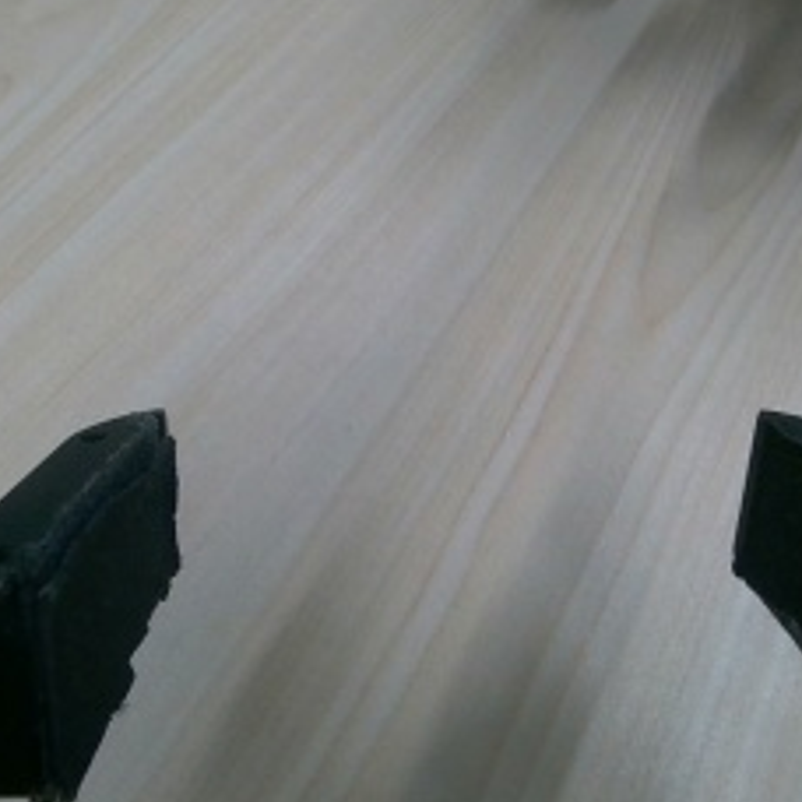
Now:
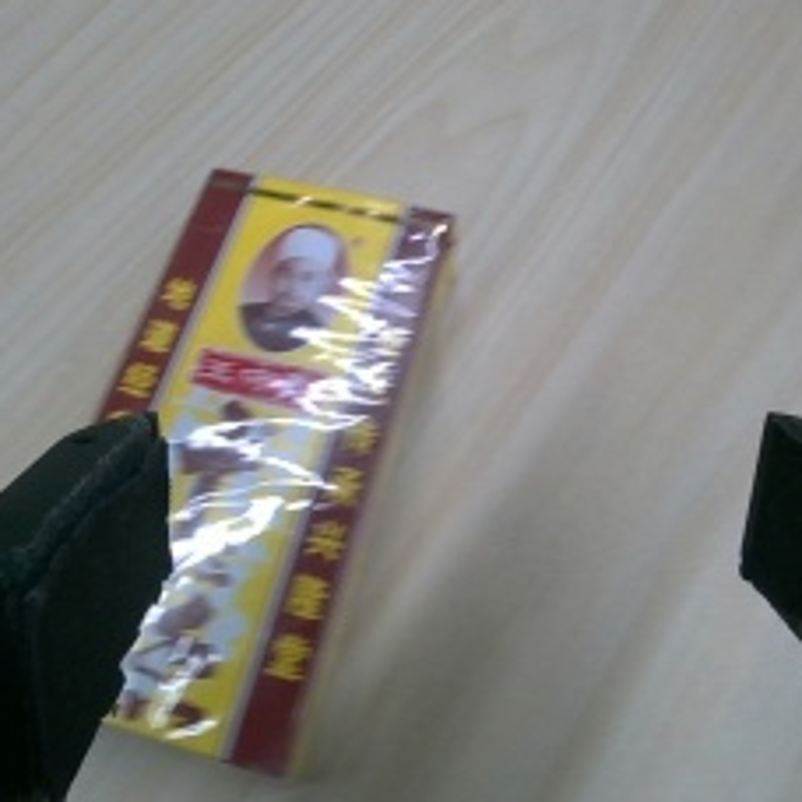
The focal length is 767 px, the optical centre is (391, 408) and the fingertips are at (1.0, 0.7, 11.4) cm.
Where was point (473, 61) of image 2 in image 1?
out of view
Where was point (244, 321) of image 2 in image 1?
out of view
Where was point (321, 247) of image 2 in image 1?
out of view
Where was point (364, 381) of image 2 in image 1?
out of view
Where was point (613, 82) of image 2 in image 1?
[121, 45]
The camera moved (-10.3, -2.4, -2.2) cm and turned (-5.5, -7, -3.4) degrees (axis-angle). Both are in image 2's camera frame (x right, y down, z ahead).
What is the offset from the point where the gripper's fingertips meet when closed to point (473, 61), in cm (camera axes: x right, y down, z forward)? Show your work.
In image 1: out of view, so can't triangulate
Estimated depth ≈ 22.3 cm
Right of the camera = (x - centre x) * depth / focal length = (473 - 391) * 22.3 / 767 = 2.4 cm
Down from the camera = (y - centre y) * depth / focal length = (61 - 408) * 22.3 / 767 = -10.1 cm
From the fingertips = (right, down, depth) - fingertips = (2.4, -10.1, 22.3) - (1.0, 0.7, 11.4) = (1.4, -10.8, 10.9) cm
Between the fingers? no
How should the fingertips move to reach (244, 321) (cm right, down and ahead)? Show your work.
In image 1: out of view, so can't triangulate
Estimated depth ≈ 16.2 cm
Right of the camera = (x - centre x) * depth / focal length = (244 - 391) * 16.2 / 767 = -3.1 cm
Down from the camera = (y - centre y) * depth / focal length = (321 - 408) * 16.2 / 767 = -1.8 cm
From the fingertips = (right, down, depth) - fingertips = (-3.1, -1.8, 16.2) - (1.0, 0.7, 11.4) = (-4.1, -2.5, 4.8) cm
Between the fingers? no
